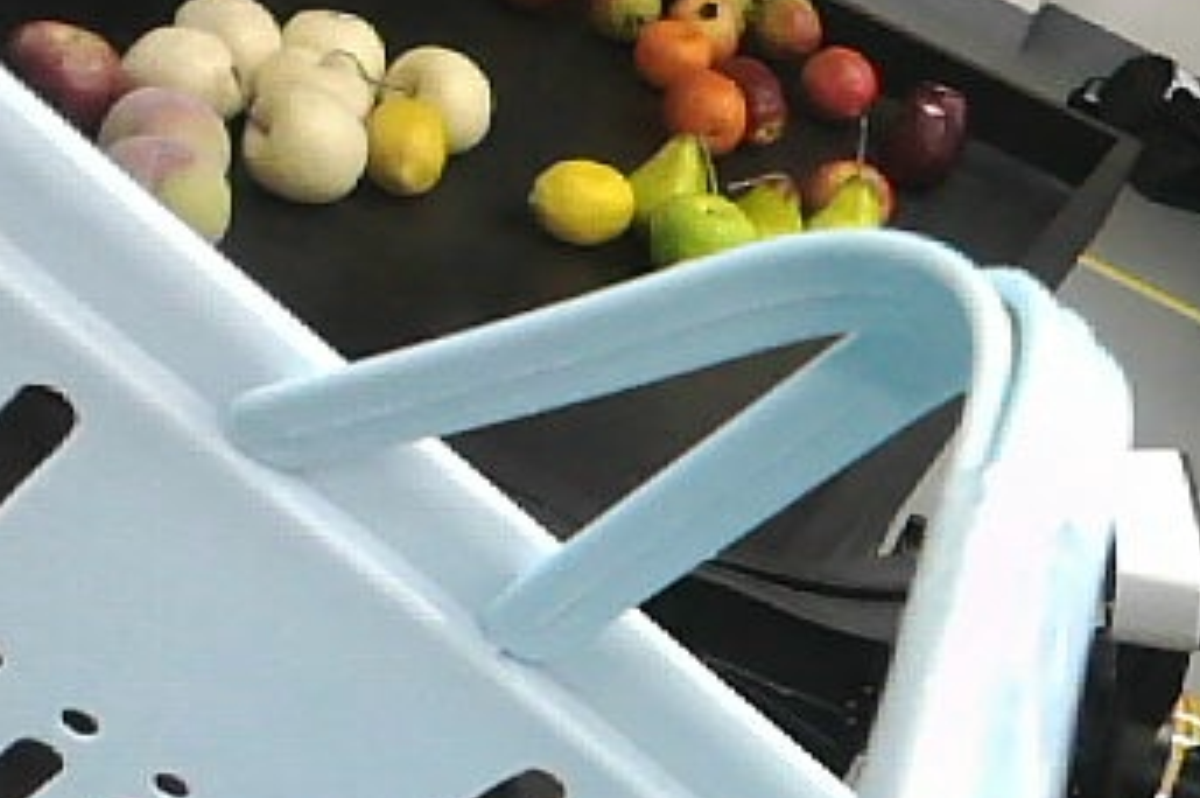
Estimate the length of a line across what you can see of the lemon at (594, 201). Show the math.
Real size ≈ 7.5 cm
Edge pixels: (530, 201), (631, 201)
Size in pixels = 631 - 530 = 101 px
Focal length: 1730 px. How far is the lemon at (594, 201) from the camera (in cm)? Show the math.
Distance from the camera = focal length * real size / size in pixels = 1730 * 7.5 / 101 = 128.5 cm
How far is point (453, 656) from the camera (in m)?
0.234
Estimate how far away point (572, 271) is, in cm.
128.0
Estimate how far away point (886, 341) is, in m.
0.179
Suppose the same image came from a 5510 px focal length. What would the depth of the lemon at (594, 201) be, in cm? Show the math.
Distance from the camera = focal length * real size / size in pixels = 5510 * 7.5 / 101 = 409.2 cm
